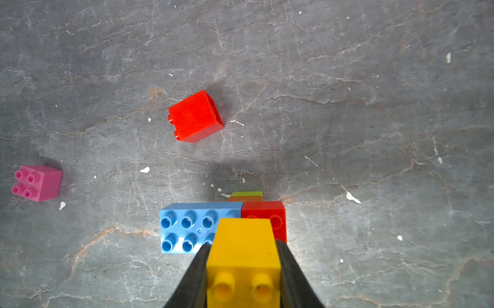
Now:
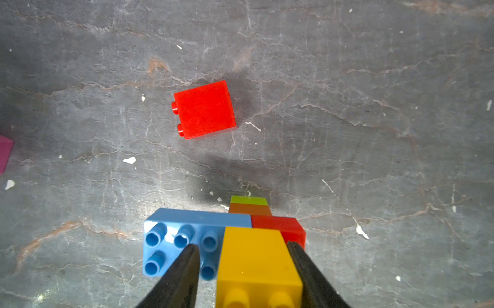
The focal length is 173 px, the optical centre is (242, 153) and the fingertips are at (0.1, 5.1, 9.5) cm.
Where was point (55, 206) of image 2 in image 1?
[94, 217]
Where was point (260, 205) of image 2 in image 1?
[251, 196]
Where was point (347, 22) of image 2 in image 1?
[299, 22]
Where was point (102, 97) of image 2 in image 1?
[120, 125]
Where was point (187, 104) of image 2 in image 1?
[179, 114]
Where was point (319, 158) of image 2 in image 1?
[298, 138]
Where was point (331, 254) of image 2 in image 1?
[328, 223]
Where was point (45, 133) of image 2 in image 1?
[83, 161]
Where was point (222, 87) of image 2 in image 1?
[203, 94]
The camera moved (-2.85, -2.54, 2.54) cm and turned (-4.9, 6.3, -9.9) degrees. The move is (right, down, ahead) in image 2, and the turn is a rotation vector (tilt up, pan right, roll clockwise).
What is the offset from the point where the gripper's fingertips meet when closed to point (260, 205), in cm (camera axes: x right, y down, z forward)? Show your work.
In image 1: (251, 196)
Lens distortion: small
With the camera's turn undone = (251, 196) rotated by (4.9, -6.3, 9.9) degrees = (226, 180)
Parallax in x = 226 - 260 = -34 px
Pixels from centre = 226 - 242 = -16 px
Depth = (focal length · move right - pixels from centre · move ahead) / parallax = (173 · (-2.85) - (-16) · 2.54) / (-34) = (-493.05 - (-40.64)) / (-34) = -452.41 / (-34) = 13.3 cm
Right of the camera ≈ 1.4 cm
Down from the camera ≈ 3.8 cm
Offset = (right, down, depth) - fingertips = (1.4, 3.8, 13.3) - (0.1, 5.1, 9.5) = (1.3, -1.3, 3.8) cm
If I closed now, would that point be between the fingertips? no
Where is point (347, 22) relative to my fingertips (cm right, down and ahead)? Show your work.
In image 1: (299, 22)
Lens distortion: small
With the camera's turn undone = (299, 22) rotated by (4.9, -6.3, 9.9) degrees = (305, 14)
Parallax in x = 305 - 347 = -42 px
Pixels from centre = 305 - 242 = 63 px
Depth = (focal length · move right - pixels from centre · move ahead) / parallax = (173 · (-2.85) - 63 · 2.54) / (-42) = (-493.05 - 160.02) / (-42) = -653.07 / (-42) = 15.5 cm
Right of the camera ≈ 9.5 cm
Down from the camera ≈ -11.0 cm
Offset = (right, down, depth) - fingertips = (9.5, -11.0, 15.5) - (0.1, 5.1, 9.5) = (9.4, -16.1, 6.0) cm
If I closed now, would that point be between the fingertips? no
